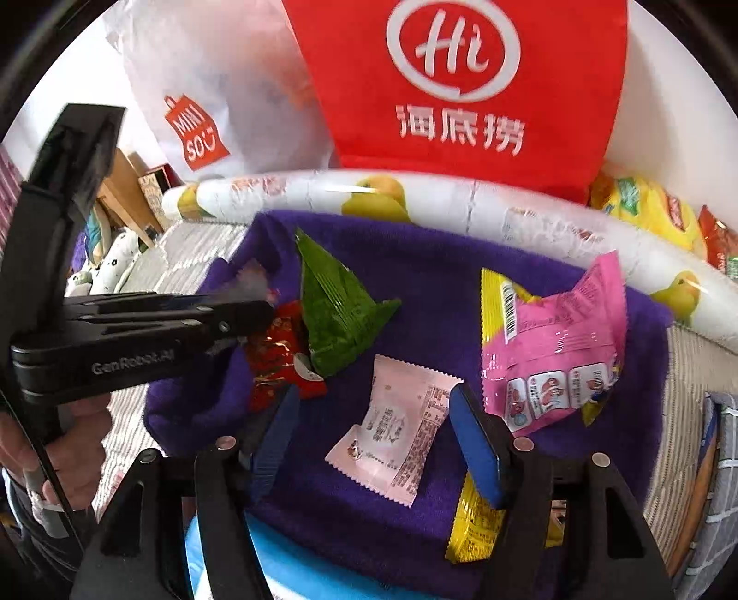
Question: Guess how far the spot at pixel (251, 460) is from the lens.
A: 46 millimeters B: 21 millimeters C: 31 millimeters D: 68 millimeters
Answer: D: 68 millimeters

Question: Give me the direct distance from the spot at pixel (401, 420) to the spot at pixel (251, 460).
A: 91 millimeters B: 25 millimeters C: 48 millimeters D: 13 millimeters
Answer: A: 91 millimeters

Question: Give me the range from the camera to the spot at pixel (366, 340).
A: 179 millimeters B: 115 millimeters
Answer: A: 179 millimeters

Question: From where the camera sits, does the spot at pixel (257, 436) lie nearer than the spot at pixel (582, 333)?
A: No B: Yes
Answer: B: Yes

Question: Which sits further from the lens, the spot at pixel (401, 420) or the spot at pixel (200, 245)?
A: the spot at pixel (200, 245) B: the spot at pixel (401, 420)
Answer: A: the spot at pixel (200, 245)

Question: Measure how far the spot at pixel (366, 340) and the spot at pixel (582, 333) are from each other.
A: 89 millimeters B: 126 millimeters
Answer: B: 126 millimeters

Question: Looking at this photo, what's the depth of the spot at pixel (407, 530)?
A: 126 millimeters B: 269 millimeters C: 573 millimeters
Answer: A: 126 millimeters

